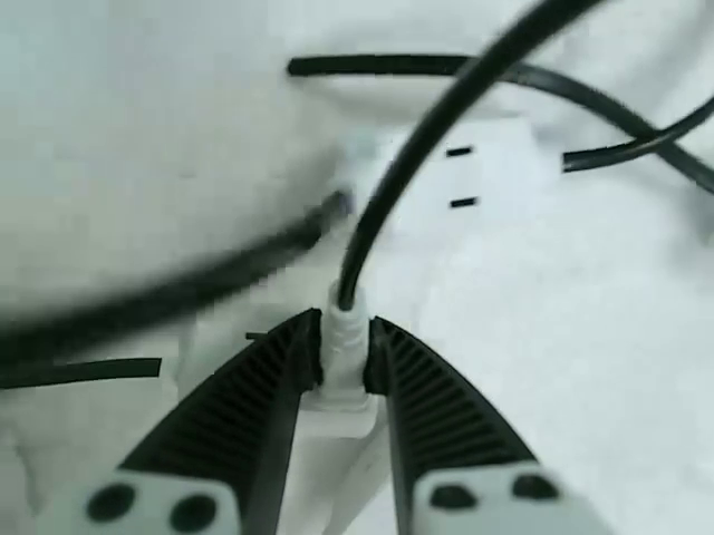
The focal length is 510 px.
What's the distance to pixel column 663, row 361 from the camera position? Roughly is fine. 0.15 meters
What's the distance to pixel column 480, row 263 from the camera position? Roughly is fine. 0.15 meters
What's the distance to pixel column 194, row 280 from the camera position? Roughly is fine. 0.15 meters
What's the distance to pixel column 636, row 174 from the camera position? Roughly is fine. 0.15 meters
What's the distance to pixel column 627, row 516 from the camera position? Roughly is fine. 0.16 meters
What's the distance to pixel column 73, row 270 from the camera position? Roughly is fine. 0.15 meters
